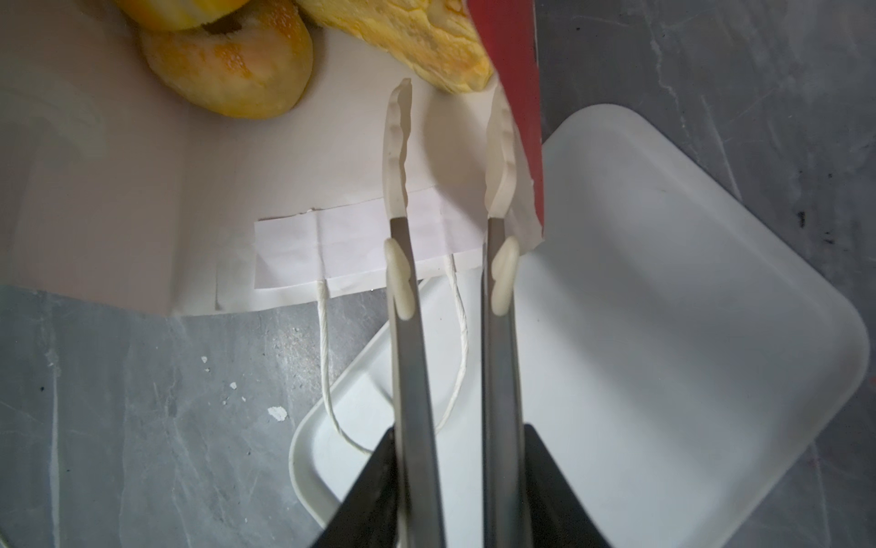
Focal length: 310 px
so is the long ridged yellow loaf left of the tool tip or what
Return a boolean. true
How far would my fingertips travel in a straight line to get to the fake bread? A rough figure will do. The fingertips are 8 inches from the fake bread.
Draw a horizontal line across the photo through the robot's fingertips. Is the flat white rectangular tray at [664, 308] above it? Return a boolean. True.
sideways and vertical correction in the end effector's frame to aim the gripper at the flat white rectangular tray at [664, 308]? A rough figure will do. The sideways and vertical offset from the gripper's axis to the flat white rectangular tray at [664, 308] is 5 inches to the right and 1 inch down.
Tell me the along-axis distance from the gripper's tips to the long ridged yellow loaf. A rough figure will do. 5 inches along the approach axis.
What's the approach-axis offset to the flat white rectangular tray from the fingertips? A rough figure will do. 4 inches ahead.
